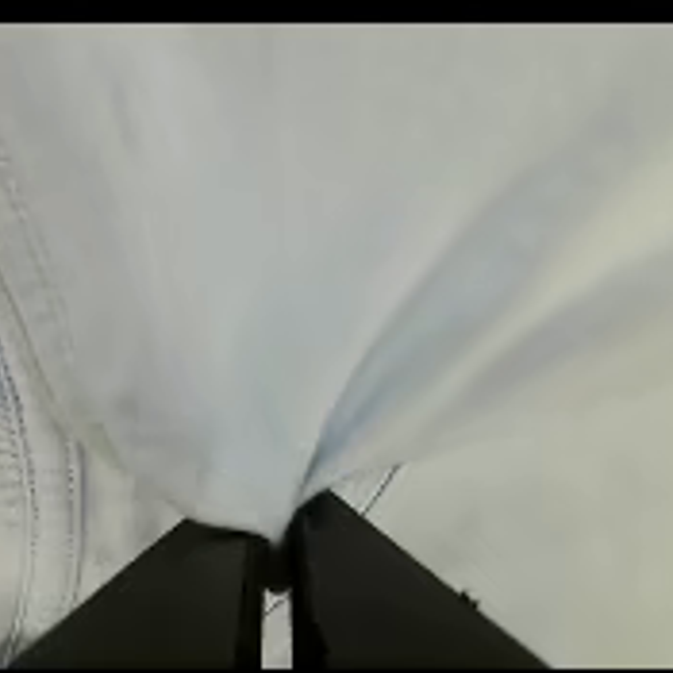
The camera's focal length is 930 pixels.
1. dist pixel (x=563, y=401) to pixel (x=501, y=544), in cm?
4.2
2. is pixel (x=536, y=532) further away than 40 centimeters from cam
True or false?
false
3. what depth is pixel (x=563, y=401) at
I need it in cm.
22.3
4. Please tell me the depth of pixel (x=613, y=405) as seen from the camera. I need it in cm.
22.9
